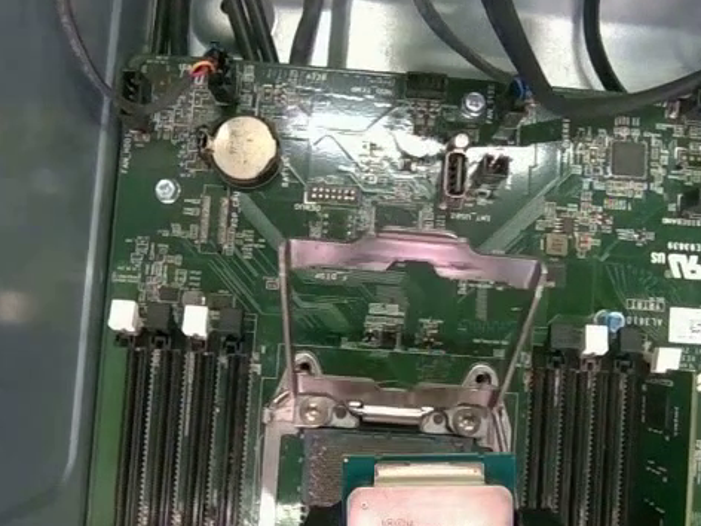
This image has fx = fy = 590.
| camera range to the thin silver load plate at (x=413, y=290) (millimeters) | 188 |
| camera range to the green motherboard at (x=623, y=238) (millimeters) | 187 |
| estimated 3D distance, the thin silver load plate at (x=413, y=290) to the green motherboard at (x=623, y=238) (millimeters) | 71 |
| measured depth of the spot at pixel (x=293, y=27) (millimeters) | 217 |
